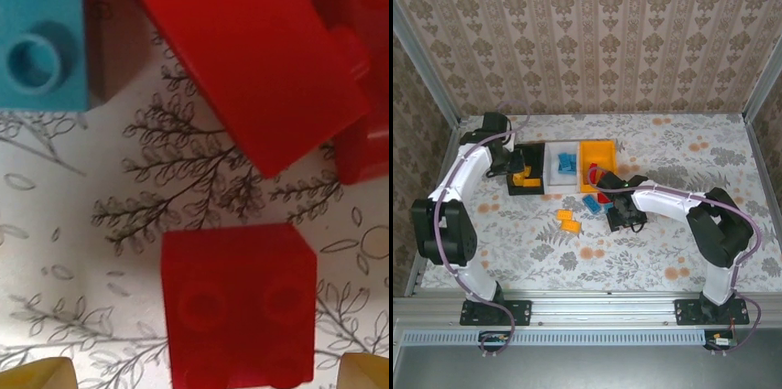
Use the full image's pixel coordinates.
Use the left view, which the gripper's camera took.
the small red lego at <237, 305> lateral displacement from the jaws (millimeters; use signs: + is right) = 6
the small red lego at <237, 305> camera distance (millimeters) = 86
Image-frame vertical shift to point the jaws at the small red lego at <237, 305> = up
